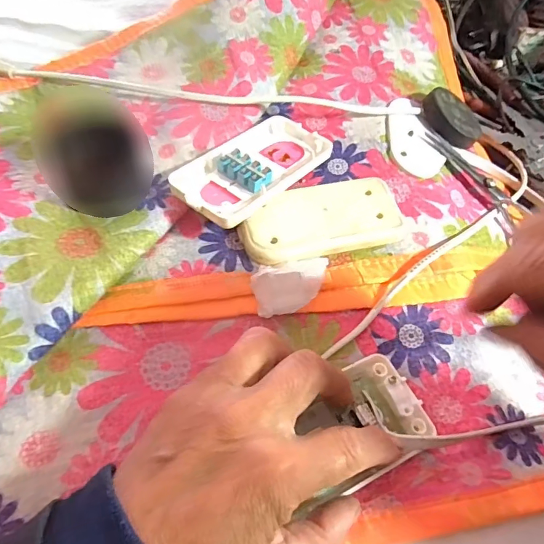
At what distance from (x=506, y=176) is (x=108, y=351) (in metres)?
0.36

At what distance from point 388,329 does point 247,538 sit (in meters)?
0.16

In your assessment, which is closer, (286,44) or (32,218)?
(32,218)

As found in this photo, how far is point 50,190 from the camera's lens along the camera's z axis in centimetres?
30.2

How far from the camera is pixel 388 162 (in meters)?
0.35

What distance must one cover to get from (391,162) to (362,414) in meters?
0.20

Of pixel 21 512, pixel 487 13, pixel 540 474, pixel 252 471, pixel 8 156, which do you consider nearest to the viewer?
pixel 252 471

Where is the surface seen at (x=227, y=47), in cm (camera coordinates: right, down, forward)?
(-3.7, -18.5, 35.9)

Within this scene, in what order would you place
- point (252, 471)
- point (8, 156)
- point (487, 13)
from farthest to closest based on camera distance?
point (487, 13), point (8, 156), point (252, 471)

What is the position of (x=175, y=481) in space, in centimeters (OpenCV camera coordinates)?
(-4.0, 8.7, 18.2)

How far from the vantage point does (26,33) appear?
1.328 feet

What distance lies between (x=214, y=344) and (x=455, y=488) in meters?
0.16

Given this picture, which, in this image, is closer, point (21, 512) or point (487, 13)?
point (21, 512)

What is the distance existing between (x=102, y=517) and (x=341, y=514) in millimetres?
109

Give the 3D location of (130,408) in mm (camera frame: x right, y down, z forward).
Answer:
(-82, 79, 253)

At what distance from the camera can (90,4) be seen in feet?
1.44

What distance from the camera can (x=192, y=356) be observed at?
0.27 m

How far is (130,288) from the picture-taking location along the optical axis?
280 mm

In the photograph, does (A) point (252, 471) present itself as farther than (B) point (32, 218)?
No

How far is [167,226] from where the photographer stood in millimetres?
300

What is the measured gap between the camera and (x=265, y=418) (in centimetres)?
19.4

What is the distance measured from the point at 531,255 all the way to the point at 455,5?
20.01 inches

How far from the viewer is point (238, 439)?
187 mm
